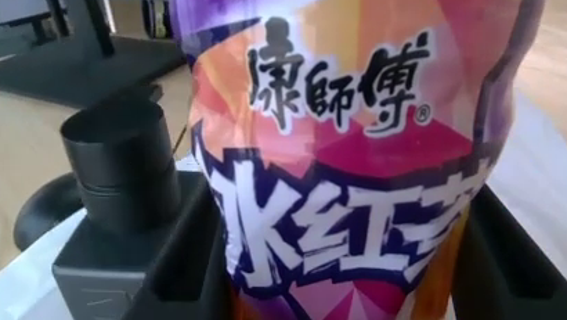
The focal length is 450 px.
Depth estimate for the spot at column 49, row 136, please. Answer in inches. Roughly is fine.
Somewhere near 18 in.

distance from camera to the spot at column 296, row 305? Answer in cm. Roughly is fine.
Its depth is about 8 cm.

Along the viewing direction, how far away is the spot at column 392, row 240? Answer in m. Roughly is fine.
Approximately 0.07 m.

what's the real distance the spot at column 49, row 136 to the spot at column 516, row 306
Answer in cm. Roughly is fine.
Looks like 46 cm.

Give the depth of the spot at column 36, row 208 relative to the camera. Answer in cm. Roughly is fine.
About 30 cm from the camera.

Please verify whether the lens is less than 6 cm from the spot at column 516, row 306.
no

